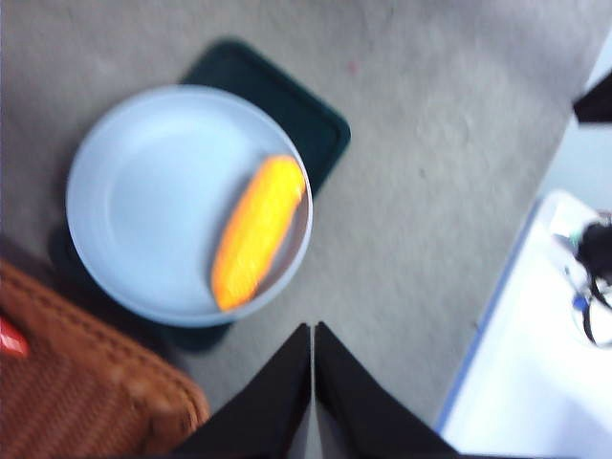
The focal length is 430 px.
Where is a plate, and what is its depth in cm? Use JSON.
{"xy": [144, 201], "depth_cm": 39.1}
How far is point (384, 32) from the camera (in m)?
0.49
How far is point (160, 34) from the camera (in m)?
0.43
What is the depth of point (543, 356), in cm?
45.2
